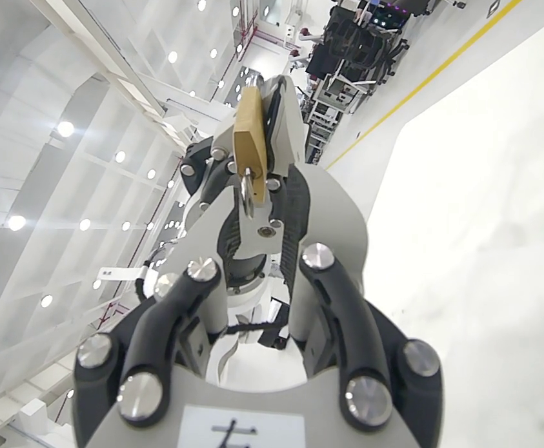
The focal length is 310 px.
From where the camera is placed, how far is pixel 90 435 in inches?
2.81

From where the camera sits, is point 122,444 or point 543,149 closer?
point 122,444

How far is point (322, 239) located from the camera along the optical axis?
0.11 m

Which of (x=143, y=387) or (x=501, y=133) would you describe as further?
(x=501, y=133)

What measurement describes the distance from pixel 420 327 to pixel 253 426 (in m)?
0.38

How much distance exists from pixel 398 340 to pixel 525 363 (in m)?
0.24

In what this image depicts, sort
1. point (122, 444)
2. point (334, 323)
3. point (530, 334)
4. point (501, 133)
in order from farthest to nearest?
point (501, 133)
point (530, 334)
point (334, 323)
point (122, 444)

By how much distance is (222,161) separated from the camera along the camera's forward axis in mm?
226

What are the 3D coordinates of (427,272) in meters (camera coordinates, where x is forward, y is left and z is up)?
(0.417, -0.202, -0.060)

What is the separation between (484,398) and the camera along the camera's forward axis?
27.5 cm

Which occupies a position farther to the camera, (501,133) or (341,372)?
(501,133)

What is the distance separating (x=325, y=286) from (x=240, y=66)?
27.506 ft

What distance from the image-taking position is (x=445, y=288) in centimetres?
37.3

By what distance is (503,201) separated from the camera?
1.107ft

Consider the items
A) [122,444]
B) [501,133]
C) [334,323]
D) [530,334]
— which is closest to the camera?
[122,444]

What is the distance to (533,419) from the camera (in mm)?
229

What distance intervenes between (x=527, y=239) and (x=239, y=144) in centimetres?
28.8

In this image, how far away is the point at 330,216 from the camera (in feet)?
0.39

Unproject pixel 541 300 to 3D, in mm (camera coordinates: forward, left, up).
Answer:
(260, -218, -61)

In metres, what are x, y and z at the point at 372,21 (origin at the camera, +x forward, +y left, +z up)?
(4.672, -1.673, 3.260)

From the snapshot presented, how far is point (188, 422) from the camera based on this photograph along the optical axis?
71 mm

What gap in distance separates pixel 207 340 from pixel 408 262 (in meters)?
0.42

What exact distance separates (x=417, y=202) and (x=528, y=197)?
0.668 ft
